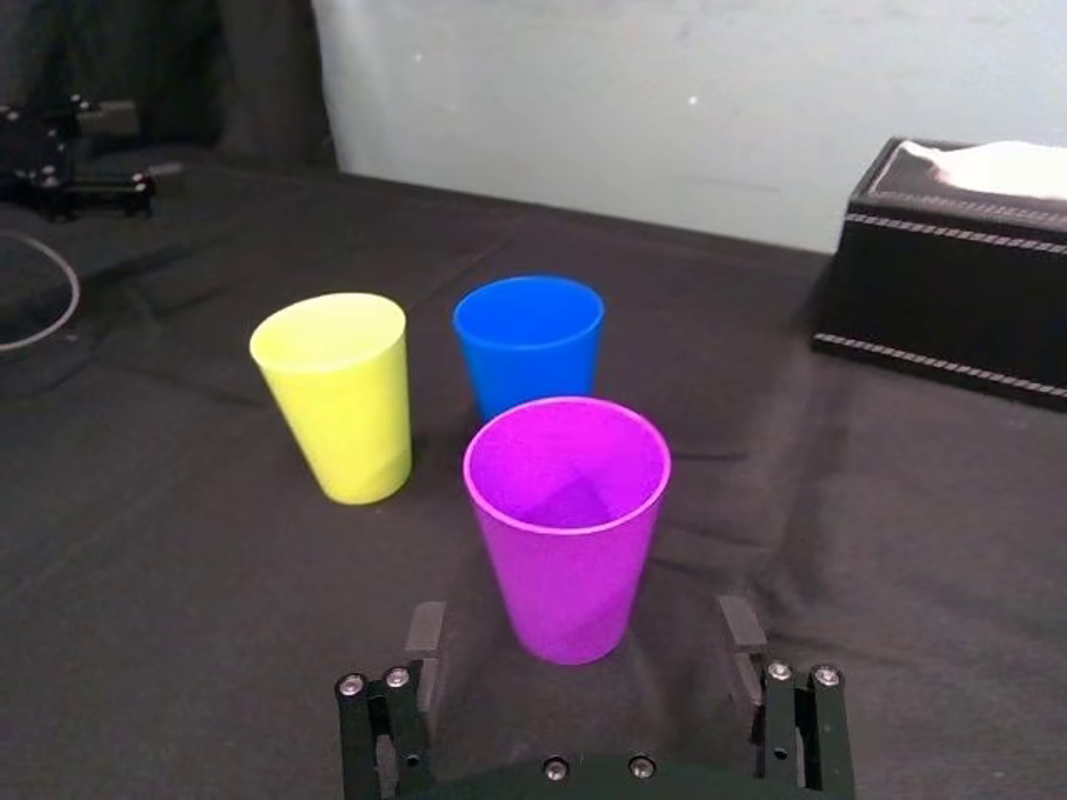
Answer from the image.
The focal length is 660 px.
[request] Before I go further, how long is the yellow-green tapered plastic cup at 350,367?
[reply] 9.4 cm
[request] Now determine: the blue cup at 527,332 or the yellow-green tapered plastic cup at 350,367, which is farther from the camera?
[reply] the blue cup
[request] Does a 7 cm opening suffice to grasp the yellow-green tapered plastic cup at 350,367 across its width?
[reply] yes
[request] Please report the distance between the lens and the purple cup at 564,474.
[reply] 24.5 cm
